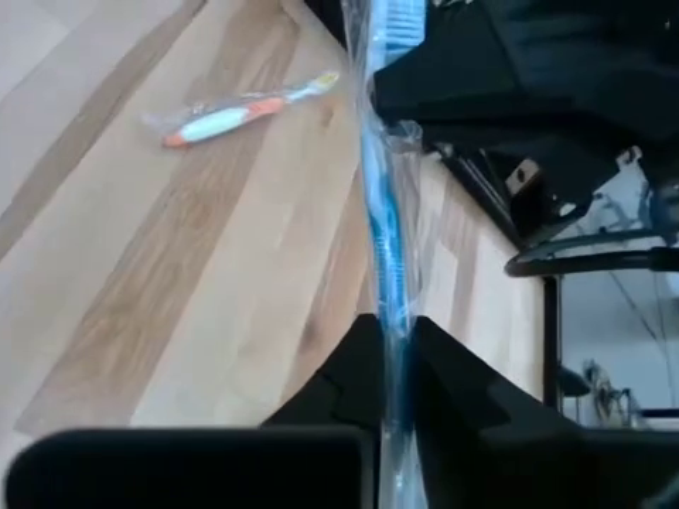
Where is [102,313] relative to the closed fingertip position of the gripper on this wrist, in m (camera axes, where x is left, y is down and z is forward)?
(0.138, 0.012, 0.134)

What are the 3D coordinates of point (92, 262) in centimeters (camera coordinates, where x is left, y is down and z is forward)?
(13.1, 0.4, 24.6)

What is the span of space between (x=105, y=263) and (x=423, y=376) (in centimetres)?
22.2

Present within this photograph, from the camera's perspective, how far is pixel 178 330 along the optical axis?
27.1 cm

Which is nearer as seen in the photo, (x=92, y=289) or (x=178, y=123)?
(x=92, y=289)

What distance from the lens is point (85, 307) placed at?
238mm

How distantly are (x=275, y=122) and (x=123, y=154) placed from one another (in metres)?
0.13

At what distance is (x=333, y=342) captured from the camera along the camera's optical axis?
14.06 inches

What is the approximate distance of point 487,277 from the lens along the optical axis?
571mm

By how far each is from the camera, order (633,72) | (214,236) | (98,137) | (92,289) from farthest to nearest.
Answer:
(214,236) → (98,137) → (92,289) → (633,72)

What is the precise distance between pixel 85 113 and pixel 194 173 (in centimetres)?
6.9

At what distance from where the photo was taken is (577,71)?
10.4 centimetres

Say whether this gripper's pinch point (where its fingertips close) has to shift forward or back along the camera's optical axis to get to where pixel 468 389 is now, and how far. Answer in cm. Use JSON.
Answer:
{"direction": "back", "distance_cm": 4.1}

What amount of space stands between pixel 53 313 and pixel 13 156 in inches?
3.19

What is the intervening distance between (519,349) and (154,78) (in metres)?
0.52

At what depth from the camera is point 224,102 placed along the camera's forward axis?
1.102 ft

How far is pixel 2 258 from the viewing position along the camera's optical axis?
0.713ft

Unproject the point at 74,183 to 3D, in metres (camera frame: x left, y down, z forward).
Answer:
(0.142, -0.038, 0.248)

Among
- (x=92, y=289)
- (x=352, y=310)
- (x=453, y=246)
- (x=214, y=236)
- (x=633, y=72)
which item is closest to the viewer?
(x=633, y=72)

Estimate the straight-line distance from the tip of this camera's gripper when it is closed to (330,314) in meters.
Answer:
0.26

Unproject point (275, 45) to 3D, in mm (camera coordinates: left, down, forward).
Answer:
(54, -177, 390)

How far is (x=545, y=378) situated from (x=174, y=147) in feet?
1.81

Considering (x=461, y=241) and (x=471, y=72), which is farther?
(x=461, y=241)

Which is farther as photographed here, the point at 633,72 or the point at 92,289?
the point at 92,289

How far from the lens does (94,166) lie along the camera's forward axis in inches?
10.15

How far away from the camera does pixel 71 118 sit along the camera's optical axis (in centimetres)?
25.5

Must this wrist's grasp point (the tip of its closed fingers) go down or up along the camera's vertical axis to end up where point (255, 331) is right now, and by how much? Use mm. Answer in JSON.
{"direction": "down", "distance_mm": 33}
